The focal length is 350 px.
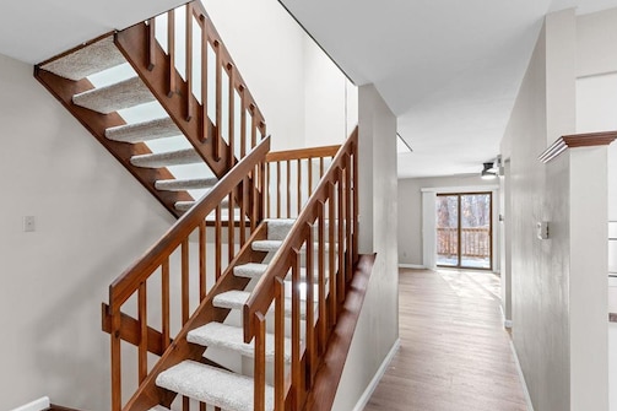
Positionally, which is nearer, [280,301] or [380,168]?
[280,301]

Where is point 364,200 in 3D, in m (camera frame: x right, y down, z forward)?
(0.42, -0.03, 2.69)

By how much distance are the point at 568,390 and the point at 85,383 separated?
2795 millimetres

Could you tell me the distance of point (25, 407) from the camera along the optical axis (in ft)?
6.25

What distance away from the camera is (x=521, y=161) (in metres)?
2.69

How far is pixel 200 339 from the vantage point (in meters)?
2.00

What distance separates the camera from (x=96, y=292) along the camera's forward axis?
2.40 meters

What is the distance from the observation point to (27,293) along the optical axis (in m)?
1.99

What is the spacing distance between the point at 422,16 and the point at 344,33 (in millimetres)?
400

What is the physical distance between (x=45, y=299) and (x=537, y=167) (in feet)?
10.1

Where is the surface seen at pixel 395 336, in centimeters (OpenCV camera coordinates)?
(85, 130, 344)

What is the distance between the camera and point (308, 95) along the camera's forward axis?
499 cm

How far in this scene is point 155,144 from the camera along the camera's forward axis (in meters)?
3.10

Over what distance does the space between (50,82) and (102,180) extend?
70 centimetres

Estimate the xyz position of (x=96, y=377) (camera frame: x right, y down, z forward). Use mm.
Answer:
(-1540, 1245, 2376)

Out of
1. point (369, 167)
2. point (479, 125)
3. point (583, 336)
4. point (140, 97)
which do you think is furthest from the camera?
point (479, 125)

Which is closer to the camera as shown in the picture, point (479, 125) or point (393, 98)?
point (393, 98)

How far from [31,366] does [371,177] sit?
101 inches

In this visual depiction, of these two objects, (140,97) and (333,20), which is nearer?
(333,20)

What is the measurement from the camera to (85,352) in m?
2.31

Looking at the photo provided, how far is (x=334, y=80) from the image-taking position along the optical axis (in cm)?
479

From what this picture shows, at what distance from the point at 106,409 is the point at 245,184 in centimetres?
198

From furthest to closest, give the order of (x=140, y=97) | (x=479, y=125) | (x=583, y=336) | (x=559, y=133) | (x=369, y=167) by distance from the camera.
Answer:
(x=479, y=125) > (x=369, y=167) > (x=140, y=97) > (x=559, y=133) > (x=583, y=336)
